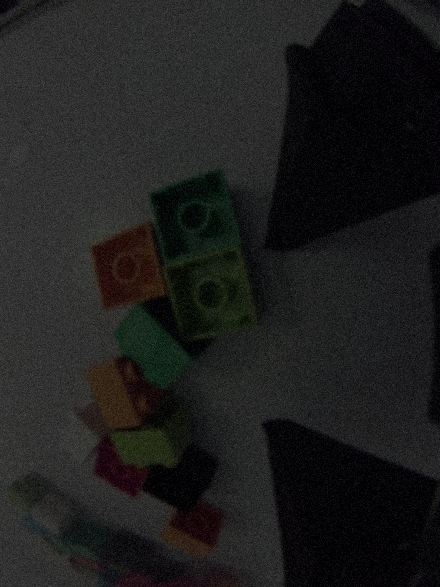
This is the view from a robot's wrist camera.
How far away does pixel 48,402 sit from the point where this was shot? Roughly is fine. 6 in
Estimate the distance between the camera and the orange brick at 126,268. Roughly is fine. 5 in
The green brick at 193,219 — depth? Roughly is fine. 4 in
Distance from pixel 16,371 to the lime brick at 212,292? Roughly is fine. 7 in
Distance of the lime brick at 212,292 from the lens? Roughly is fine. 4 in
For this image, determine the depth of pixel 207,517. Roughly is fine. 5 in
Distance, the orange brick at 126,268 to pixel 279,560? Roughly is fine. 9 in
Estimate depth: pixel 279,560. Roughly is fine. 5 in
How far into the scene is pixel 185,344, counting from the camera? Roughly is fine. 4 in
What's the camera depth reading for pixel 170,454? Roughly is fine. 4 in
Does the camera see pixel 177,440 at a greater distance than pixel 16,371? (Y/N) N
